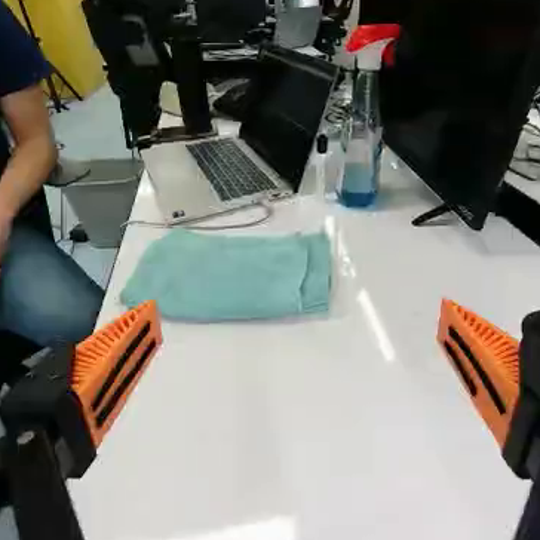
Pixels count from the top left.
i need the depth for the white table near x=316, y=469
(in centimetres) 26.9 centimetres
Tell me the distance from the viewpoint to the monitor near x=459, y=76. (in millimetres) 468 millimetres
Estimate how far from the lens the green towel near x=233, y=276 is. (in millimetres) 428 millimetres
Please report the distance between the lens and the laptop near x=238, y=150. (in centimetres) 75.6 centimetres
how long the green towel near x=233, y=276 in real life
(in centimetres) 24.0 centimetres
